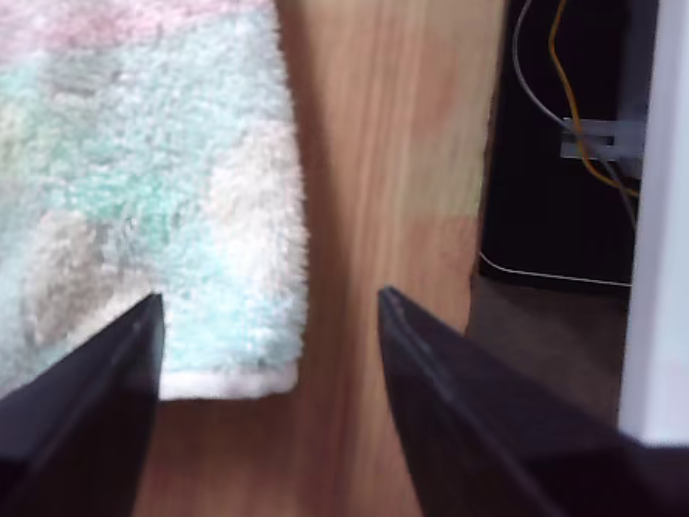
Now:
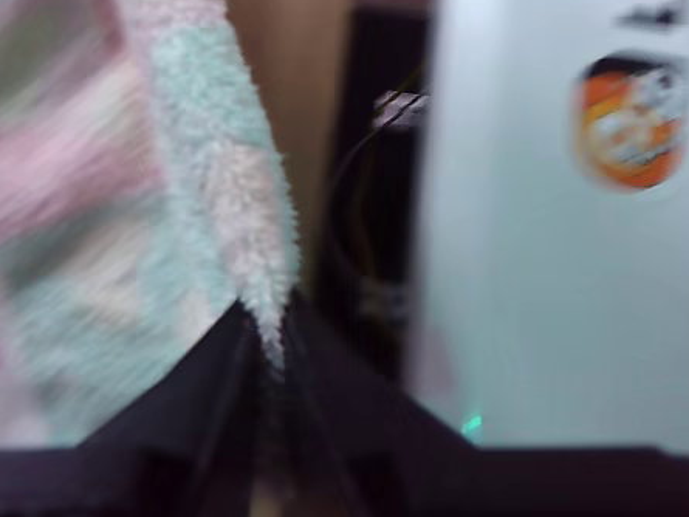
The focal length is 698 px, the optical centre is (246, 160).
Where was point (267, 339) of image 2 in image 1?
on the gripper
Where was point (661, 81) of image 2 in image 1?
out of view
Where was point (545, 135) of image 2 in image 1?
out of view
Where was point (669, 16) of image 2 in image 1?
out of view
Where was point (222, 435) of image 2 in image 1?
on the gripper
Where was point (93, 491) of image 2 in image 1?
on the gripper
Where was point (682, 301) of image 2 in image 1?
out of view
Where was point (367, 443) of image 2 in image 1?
on the gripper
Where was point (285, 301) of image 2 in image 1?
on the gripper
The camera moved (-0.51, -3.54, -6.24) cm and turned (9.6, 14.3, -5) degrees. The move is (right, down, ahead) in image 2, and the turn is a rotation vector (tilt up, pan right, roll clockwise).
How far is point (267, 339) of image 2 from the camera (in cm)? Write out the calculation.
Same point in image 1: it moves with the camera, so can't triangulate
Estimated depth ~ 11.6 cm
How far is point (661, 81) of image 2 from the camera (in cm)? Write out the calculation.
Same point in image 1: out of view, so can't triangulate
Estimated depth ~ 23.5 cm
